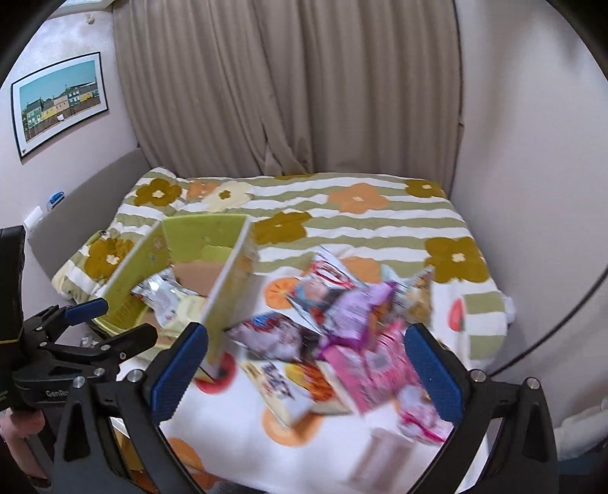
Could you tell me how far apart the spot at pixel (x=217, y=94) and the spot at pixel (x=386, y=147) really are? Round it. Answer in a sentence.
As the crow flies, the spot at pixel (x=217, y=94) to the spot at pixel (x=386, y=147) is 1.14 m.
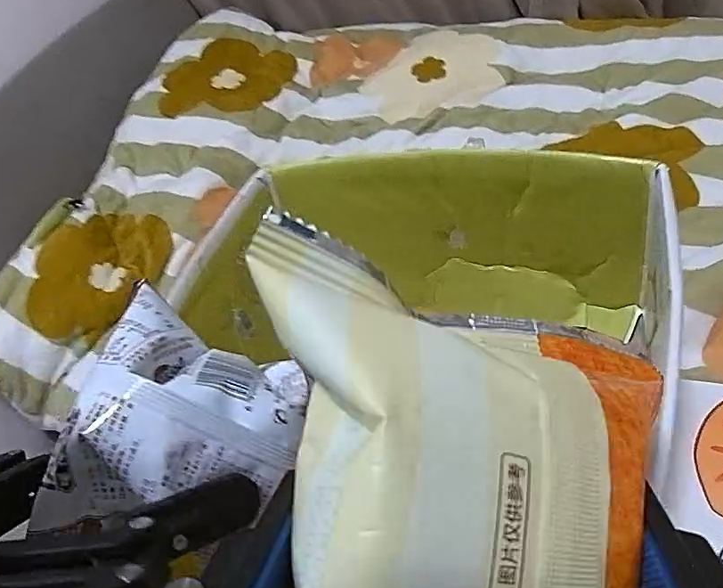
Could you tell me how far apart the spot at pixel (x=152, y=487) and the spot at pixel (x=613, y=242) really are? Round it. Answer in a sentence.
As the crow flies, the spot at pixel (x=152, y=487) to the spot at pixel (x=613, y=242) is 0.26 m.
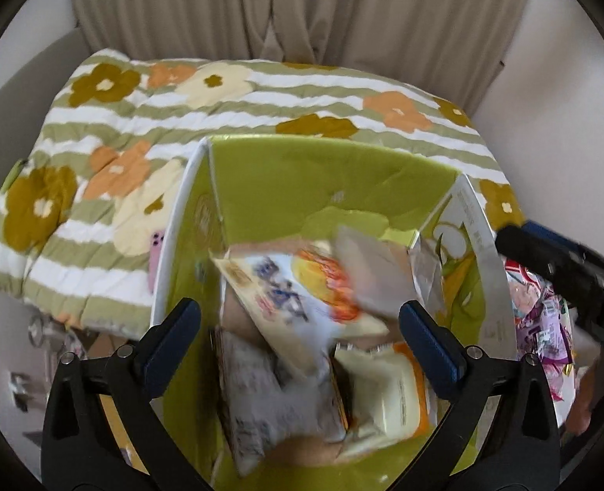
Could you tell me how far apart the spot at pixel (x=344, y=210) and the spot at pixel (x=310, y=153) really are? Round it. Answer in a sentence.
As the crow flies, the spot at pixel (x=344, y=210) to the spot at pixel (x=310, y=153) is 0.08 m.
